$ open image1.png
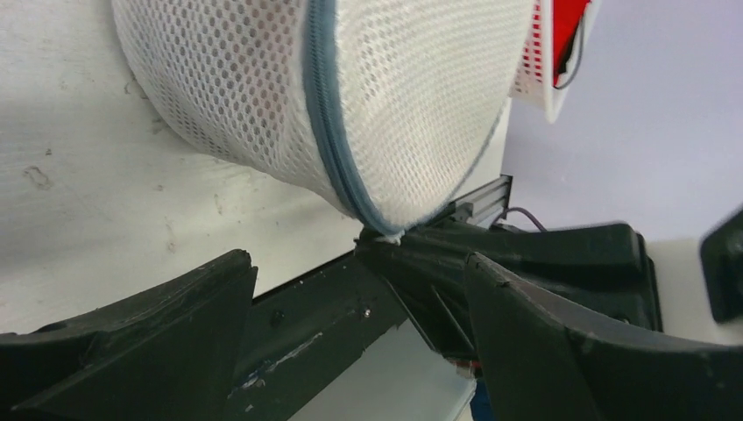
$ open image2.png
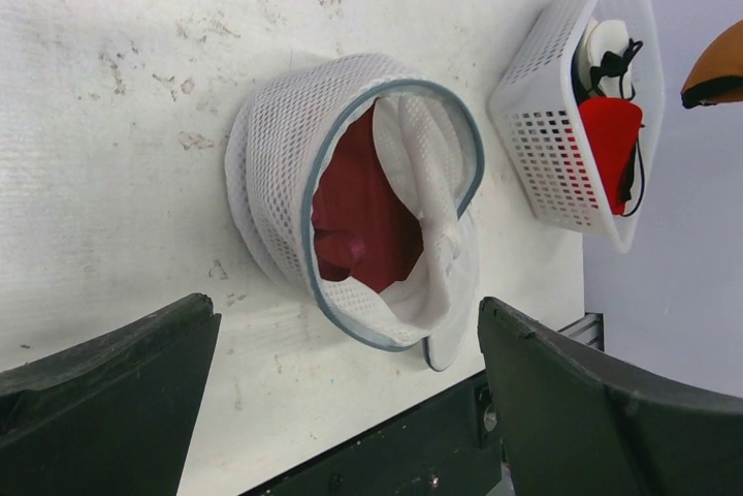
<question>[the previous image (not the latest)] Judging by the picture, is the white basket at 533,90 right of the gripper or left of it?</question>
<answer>right</answer>
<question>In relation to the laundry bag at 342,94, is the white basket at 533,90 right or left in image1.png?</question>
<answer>right</answer>
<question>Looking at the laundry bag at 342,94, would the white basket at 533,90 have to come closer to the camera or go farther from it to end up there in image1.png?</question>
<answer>closer</answer>
